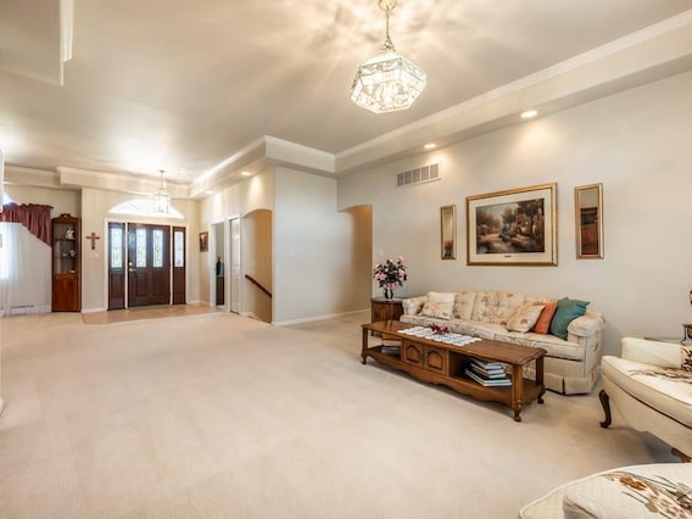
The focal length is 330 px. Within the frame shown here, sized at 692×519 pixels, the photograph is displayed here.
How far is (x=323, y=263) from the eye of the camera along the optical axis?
22.1 feet

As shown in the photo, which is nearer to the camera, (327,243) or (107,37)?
(107,37)

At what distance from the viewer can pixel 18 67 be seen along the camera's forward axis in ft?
9.33

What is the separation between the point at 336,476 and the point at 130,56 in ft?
13.1

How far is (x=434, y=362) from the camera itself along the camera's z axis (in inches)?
124

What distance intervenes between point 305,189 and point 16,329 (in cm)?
551

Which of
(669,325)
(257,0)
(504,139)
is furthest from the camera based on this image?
(504,139)

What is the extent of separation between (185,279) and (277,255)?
4288 millimetres

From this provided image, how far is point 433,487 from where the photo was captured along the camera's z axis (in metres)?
1.79

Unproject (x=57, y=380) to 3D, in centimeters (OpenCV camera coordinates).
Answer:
(-286, 120, 316)

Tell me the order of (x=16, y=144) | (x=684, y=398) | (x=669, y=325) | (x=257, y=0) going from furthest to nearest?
(x=16, y=144), (x=669, y=325), (x=257, y=0), (x=684, y=398)

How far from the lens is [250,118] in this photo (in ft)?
15.1

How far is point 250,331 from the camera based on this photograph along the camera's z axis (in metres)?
5.47

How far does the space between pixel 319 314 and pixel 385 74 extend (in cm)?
497

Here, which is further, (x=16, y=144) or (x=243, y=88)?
(x=16, y=144)

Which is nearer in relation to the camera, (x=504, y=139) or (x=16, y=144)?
(x=504, y=139)

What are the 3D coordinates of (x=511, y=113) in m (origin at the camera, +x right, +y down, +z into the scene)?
(1.90, -1.68, 3.89)

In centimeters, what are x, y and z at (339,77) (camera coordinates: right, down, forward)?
(-8, -197, 357)

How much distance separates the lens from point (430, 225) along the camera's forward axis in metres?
5.20

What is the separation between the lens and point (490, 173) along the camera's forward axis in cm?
449

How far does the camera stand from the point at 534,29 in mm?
2918

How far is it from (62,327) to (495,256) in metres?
7.16

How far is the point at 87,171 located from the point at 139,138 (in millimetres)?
3030
